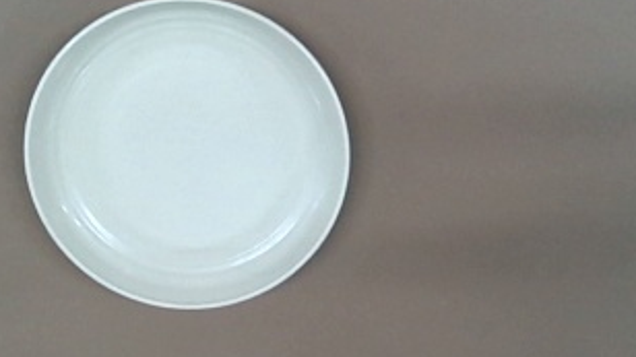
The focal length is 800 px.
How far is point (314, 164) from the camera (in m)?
0.510
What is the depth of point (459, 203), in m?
0.534
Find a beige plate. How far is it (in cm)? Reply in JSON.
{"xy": [188, 151], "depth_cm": 51.0}
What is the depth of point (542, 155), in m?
0.527
